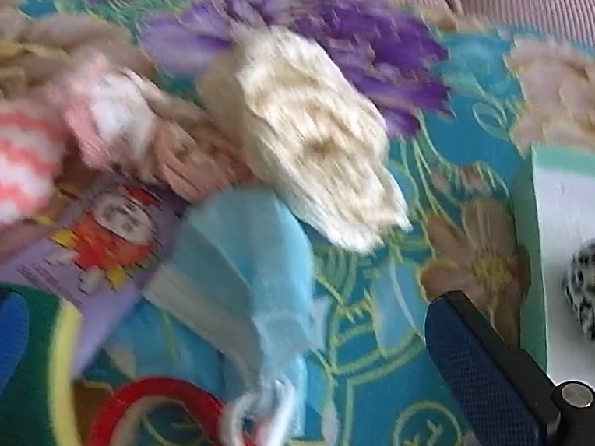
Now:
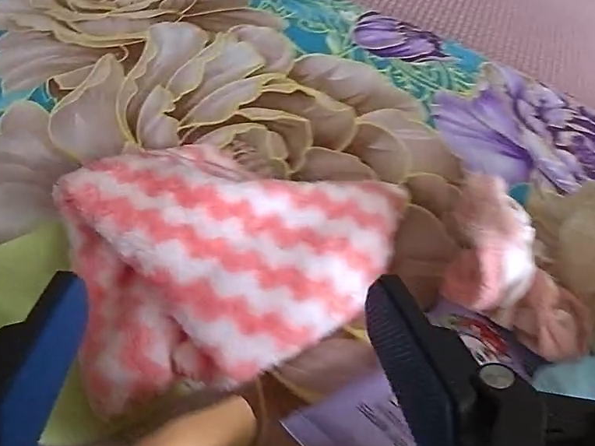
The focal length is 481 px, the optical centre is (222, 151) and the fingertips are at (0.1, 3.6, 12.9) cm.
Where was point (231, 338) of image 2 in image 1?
out of view
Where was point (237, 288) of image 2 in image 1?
out of view
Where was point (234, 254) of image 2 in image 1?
out of view
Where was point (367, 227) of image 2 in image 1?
[30, 130]
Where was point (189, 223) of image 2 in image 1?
out of view
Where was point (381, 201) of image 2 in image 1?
[44, 108]
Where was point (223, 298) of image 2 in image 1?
out of view
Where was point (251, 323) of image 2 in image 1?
out of view
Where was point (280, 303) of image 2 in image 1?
out of view
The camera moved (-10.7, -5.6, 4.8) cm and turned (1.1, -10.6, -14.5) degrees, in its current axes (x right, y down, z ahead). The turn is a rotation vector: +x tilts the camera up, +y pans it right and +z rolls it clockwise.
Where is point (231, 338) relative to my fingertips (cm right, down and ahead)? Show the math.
Match in image 1: out of view, so can't triangulate
Depth ≈ 14.4 cm
Right of the camera ≈ 0.3 cm
Down from the camera ≈ 5.9 cm
Offset = (right, down, depth) - fingertips = (0.3, 5.9, 14.4) - (0.1, 3.6, 12.9) = (0.2, 2.3, 1.5) cm
Between the fingers? no
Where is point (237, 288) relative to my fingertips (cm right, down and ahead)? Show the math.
Match in image 1: out of view, so can't triangulate
Depth ≈ 15.0 cm
Right of the camera = (x - centre x) × depth / focal length = (237 - 222) × 15.0 / 481 = 0.5 cm
Down from the camera = (y - centre y) × depth / focal length = (288 - 151) × 15.0 / 481 = 4.3 cm
Offset = (right, down, depth) - fingertips = (0.5, 4.3, 15.0) - (0.1, 3.6, 12.9) = (0.4, 0.7, 2.1) cm
Between the fingers? no
